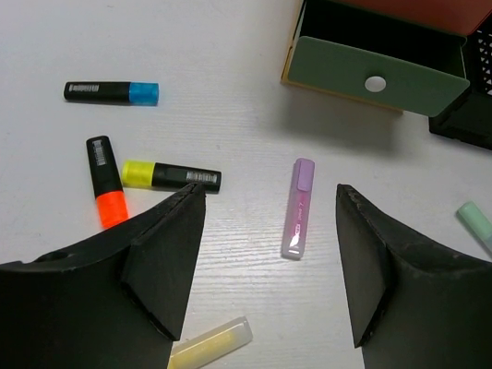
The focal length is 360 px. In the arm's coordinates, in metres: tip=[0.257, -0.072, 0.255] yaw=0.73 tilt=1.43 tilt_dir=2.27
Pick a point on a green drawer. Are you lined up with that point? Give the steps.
Green drawer: at (402, 51)
Where the gripper would land, going straight down: (220, 294)
Offset right in the image: about 0.184 m
Offset up in the image: about 0.265 m
Image right, in the arm's axes = (cos(yaw), sin(yaw)) = (cos(0.73), sin(0.73)) = (0.745, 0.667)
Image up, in the arm's axes = (-sin(yaw), cos(yaw)) = (-0.667, 0.745)
Move = offset right * image right + offset up * image up = 0.184 * (0.745, 0.667) + 0.265 * (-0.667, 0.745) = (-0.040, 0.320) m
New position = tip + move = (0.257, -0.072) + (-0.040, 0.320) = (0.217, 0.248) m
Distance to move = sqrt((-0.040)^2 + 0.320^2) = 0.322 m
Lined up (within 0.02 m)? 0.322 >= 0.02, so no
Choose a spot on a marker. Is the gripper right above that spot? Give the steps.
Marker: at (111, 205)
Where the gripper would land, going straight down: (220, 294)
Offset right in the image: about -0.118 m
Offset up in the image: about 0.078 m
Image right, in the arm's axes = (cos(yaw), sin(yaw)) = (cos(0.73), sin(0.73)) = (0.745, 0.667)
Image up, in the arm's axes = (-sin(yaw), cos(yaw)) = (-0.667, 0.745)
Move = offset right * image right + offset up * image up = -0.118 * (0.745, 0.667) + 0.078 * (-0.667, 0.745) = (-0.140, -0.021) m
New position = tip + move = (0.257, -0.072) + (-0.140, -0.021) = (0.117, -0.093) m
Distance to move = sqrt((-0.140)^2 + (-0.021)^2) = 0.142 m
Lined up (within 0.02 m)? 0.142 >= 0.02, so no
